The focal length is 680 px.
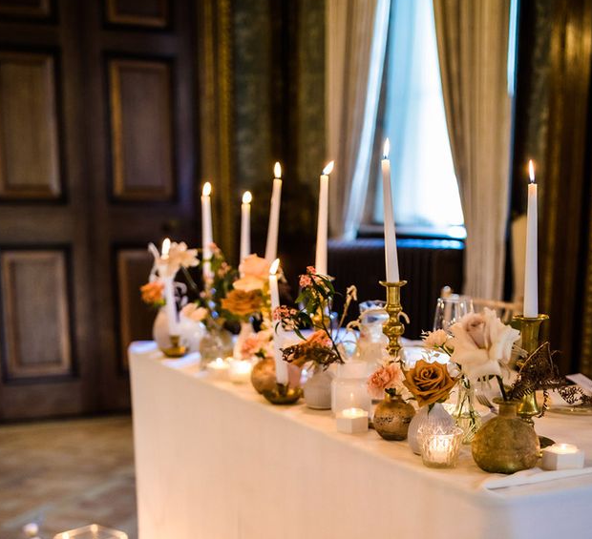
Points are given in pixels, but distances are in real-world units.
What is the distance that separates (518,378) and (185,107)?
358cm

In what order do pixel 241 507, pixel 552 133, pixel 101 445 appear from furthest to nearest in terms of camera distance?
pixel 101 445
pixel 552 133
pixel 241 507

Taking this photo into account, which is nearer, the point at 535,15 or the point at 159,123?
the point at 535,15

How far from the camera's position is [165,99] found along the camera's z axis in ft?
13.9

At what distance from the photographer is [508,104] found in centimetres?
281

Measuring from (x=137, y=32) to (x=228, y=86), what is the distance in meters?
0.62

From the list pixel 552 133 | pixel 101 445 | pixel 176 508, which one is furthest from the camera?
pixel 101 445

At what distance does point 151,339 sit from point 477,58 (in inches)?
99.9

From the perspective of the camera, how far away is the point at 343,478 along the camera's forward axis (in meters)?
1.24

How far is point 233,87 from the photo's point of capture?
437 centimetres

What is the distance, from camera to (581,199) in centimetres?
254

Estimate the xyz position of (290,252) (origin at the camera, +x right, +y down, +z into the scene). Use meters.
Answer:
(-0.03, -0.11, 4.28)

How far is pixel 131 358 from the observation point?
221cm

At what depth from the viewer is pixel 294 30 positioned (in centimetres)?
428

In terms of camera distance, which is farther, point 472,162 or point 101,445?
point 101,445

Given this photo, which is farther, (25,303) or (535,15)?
(25,303)

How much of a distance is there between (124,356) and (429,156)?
2.23 m

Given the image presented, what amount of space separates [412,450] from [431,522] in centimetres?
13

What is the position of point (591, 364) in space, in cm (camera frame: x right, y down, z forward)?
(112, 36, 254)

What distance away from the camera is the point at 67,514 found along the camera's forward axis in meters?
2.82

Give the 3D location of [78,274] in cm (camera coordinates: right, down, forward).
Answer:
(-131, 3, 417)

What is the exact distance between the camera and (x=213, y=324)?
6.02 feet

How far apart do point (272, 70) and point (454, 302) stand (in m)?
3.33
